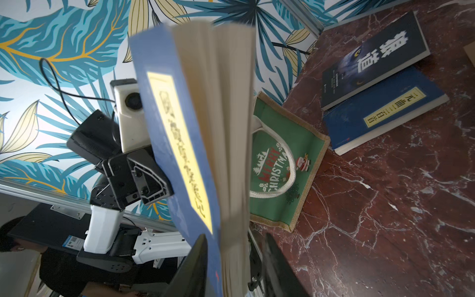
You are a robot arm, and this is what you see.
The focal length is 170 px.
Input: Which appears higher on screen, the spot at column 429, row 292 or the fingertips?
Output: the fingertips
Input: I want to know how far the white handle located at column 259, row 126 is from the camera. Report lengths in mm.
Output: 344
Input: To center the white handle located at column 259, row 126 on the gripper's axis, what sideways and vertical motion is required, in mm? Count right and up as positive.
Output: [+52, -32]
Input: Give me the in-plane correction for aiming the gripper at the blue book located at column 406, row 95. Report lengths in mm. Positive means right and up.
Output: [+326, +27]
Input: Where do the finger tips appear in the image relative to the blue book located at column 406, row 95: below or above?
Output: below
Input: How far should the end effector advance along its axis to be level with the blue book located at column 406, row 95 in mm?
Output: 262
